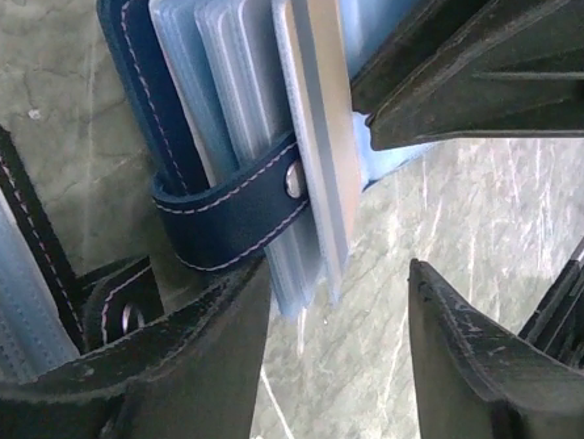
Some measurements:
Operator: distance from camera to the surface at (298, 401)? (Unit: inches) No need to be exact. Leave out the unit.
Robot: 8
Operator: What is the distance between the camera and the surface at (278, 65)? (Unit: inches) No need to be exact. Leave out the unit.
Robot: 5
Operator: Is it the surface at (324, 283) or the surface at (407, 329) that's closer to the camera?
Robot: surface at (324, 283)
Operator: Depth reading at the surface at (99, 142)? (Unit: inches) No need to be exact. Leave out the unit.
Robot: 6
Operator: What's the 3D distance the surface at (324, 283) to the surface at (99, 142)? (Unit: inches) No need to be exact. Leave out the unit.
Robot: 4
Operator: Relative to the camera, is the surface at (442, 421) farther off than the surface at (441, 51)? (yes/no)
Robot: No
